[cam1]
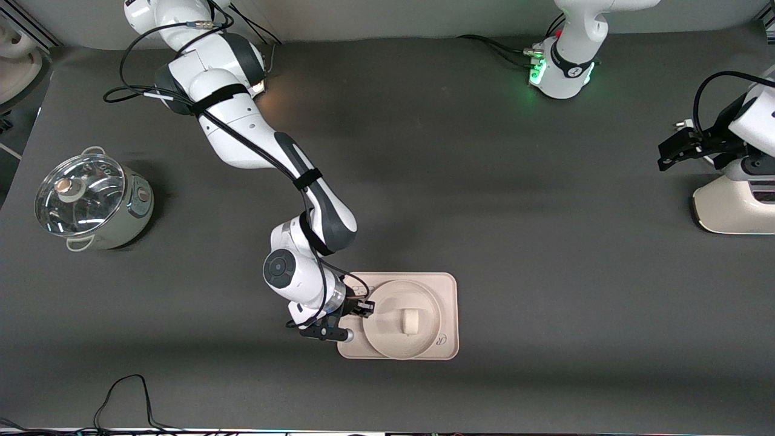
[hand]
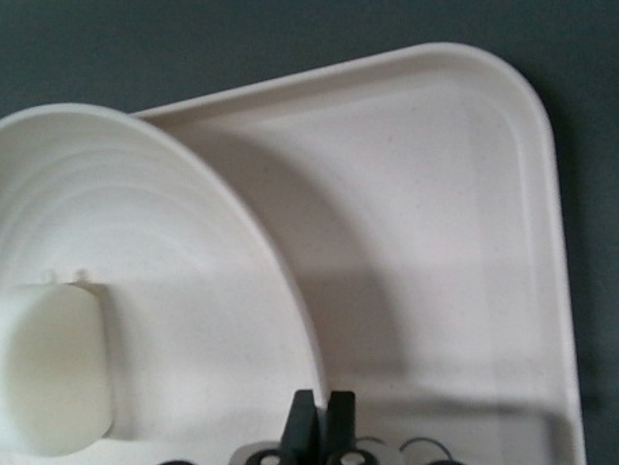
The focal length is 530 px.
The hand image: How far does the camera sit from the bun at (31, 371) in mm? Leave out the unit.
182
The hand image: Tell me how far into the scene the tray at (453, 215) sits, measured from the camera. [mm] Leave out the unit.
158
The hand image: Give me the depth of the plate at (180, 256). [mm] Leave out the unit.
201
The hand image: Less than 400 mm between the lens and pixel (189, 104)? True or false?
true
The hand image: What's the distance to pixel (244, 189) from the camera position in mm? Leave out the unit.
189
